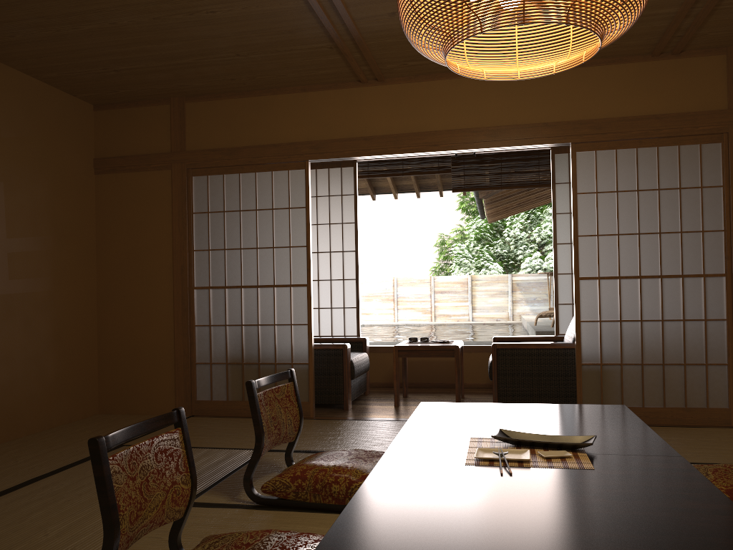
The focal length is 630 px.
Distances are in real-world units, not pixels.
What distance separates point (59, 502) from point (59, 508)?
10cm

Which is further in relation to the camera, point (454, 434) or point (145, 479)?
point (454, 434)

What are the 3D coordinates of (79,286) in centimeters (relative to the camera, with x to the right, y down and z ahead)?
(-223, -1, 493)

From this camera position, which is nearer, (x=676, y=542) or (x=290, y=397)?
(x=676, y=542)

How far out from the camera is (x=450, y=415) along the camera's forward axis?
9.50ft

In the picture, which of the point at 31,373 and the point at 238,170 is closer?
the point at 31,373

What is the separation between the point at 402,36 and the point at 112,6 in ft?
5.45

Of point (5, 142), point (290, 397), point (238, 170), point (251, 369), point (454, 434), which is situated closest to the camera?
point (454, 434)

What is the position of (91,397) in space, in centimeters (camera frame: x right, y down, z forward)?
(-218, 87, 505)

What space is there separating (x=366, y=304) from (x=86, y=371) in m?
7.94

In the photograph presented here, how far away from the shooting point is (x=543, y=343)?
4.75 metres

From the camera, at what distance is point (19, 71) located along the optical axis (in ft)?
14.3

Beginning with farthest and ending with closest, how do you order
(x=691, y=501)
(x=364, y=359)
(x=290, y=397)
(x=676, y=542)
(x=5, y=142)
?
1. (x=364, y=359)
2. (x=5, y=142)
3. (x=290, y=397)
4. (x=691, y=501)
5. (x=676, y=542)

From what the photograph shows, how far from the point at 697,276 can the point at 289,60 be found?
308 centimetres

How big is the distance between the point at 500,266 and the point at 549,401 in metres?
11.4

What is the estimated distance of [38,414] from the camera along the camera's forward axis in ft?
14.6

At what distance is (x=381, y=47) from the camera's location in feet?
13.4

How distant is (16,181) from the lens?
4.31 m

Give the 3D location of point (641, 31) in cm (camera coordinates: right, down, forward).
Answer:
(169, -157, 390)

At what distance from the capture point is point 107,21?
3615 millimetres

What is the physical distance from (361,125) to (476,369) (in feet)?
8.88

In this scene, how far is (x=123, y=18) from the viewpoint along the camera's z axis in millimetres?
3583

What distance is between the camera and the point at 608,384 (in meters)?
6.93
